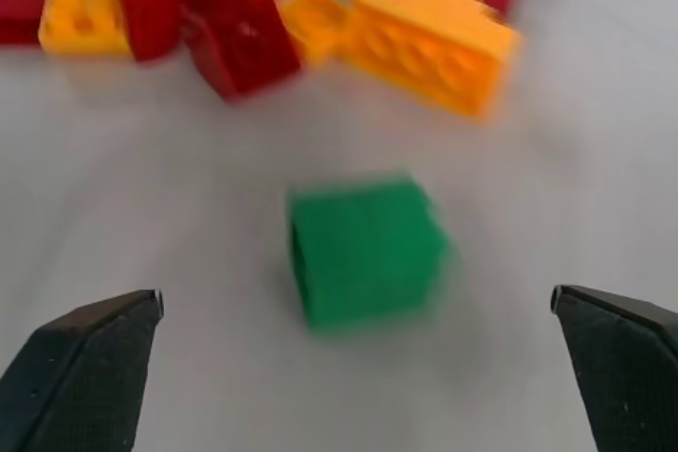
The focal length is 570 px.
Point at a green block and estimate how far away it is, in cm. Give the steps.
Position in the image: (365, 248)
Edge pixels: (362, 185), (378, 319)
Apparent span = √((378 − 362)² + (319 − 185)²) = 135 px
True span ≈ 3.9 cm
Depth = focal length × true span ÷ apparent span = 570 × 3.9 ÷ 135 = 16.5 cm
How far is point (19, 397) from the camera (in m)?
0.06
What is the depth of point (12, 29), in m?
0.22
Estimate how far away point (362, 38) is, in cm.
22.4
